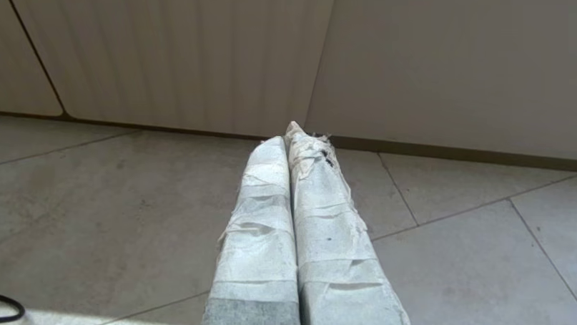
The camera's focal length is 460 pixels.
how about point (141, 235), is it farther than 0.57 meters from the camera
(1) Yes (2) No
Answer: 1
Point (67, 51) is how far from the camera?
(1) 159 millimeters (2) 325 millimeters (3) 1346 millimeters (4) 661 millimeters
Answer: 4
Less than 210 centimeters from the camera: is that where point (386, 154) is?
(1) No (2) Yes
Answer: 2
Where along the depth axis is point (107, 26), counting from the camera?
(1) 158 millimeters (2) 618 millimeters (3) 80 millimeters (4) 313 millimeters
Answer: 2
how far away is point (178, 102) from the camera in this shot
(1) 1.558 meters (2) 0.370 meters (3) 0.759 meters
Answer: 3
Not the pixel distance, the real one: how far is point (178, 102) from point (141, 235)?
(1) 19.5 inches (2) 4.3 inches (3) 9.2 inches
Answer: 3
